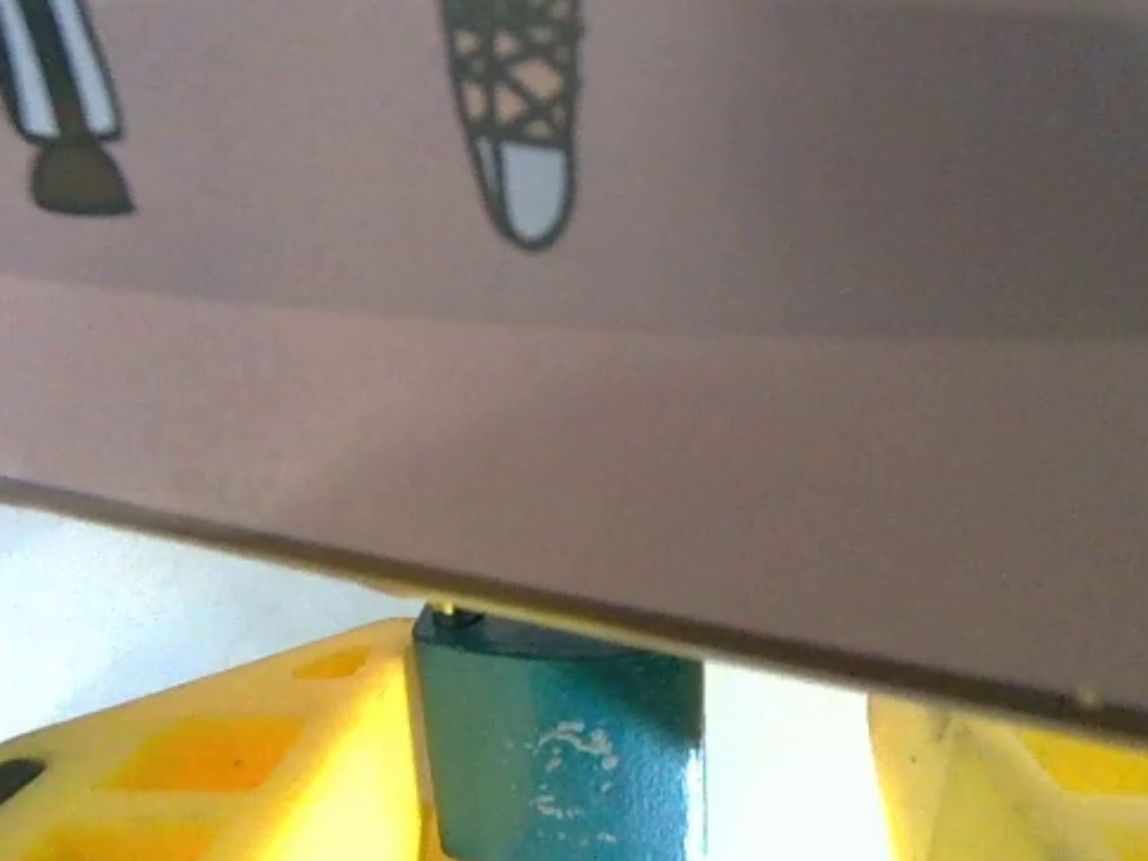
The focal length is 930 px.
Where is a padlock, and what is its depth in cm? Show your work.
Pixel: (557, 772)
Edge pixels: (426, 742), (703, 750)
Size in the image = sqrt((703 - 426)^2 + (750 - 742)^2) = 277 px
Actual size: about 2.5 cm
Distance = focal length * actual size / size in the image = 930 * 2.5 / 277 = 8.4 cm
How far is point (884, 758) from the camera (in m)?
0.09
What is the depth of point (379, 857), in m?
0.07
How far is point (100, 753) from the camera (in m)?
0.07
